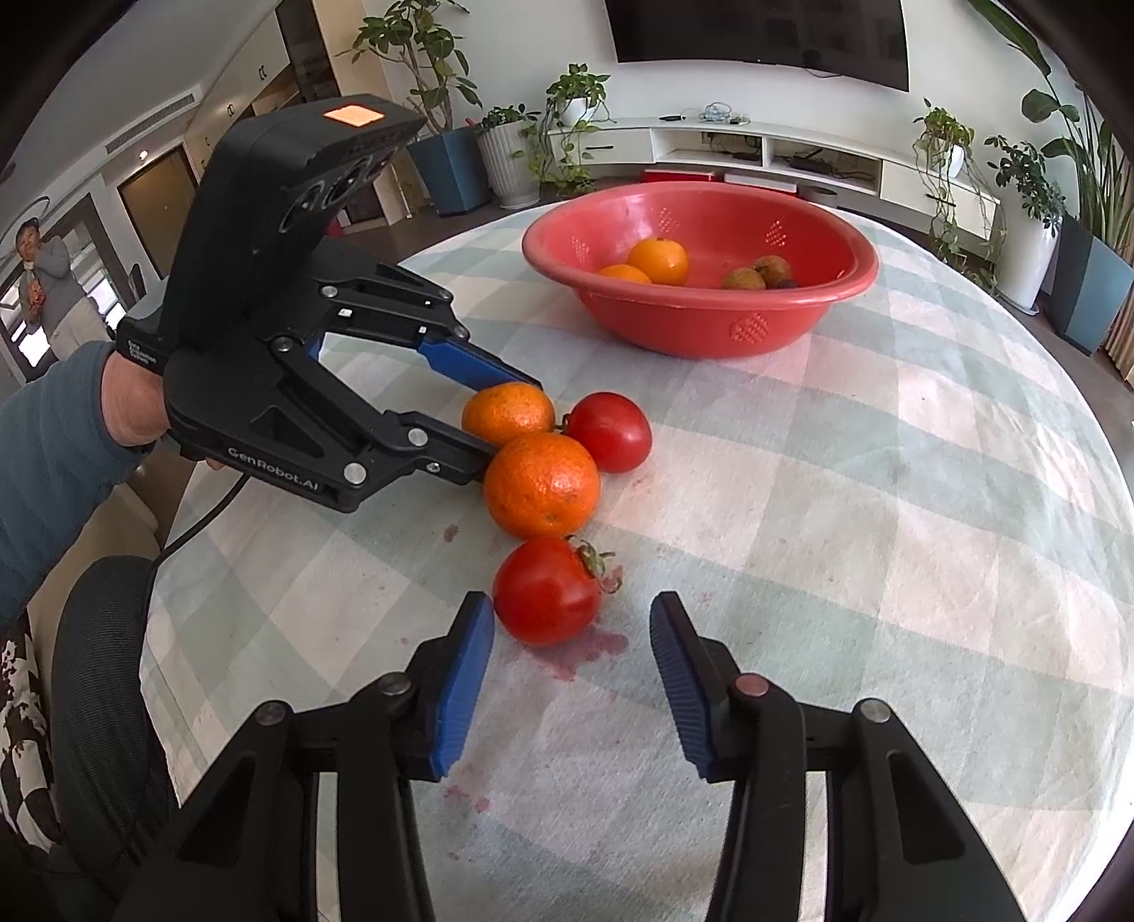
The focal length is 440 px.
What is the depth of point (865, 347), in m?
0.20
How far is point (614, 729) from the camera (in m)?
0.12
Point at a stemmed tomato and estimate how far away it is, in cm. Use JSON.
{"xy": [550, 589], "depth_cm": 11.9}
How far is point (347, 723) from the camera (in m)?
0.06
